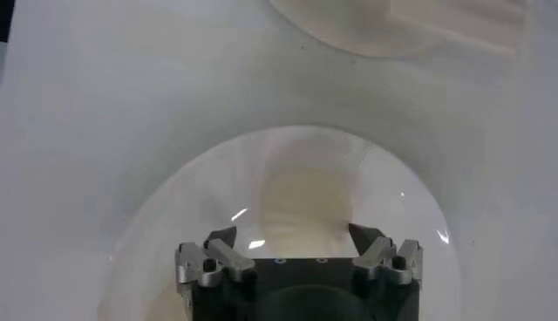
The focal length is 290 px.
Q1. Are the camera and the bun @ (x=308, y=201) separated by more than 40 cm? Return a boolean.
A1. False

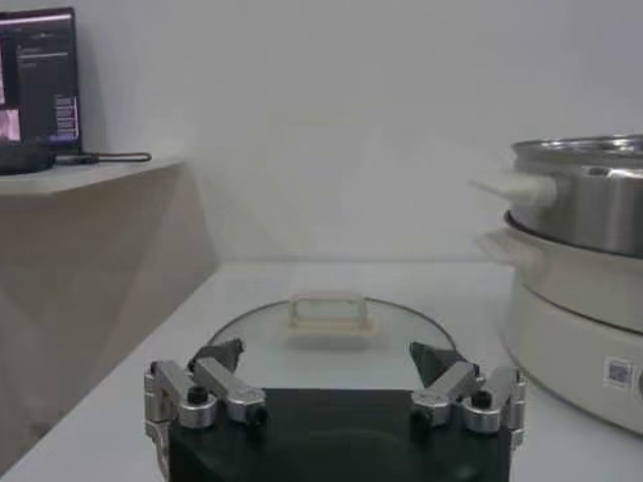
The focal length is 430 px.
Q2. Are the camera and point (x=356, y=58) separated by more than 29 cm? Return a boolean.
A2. True

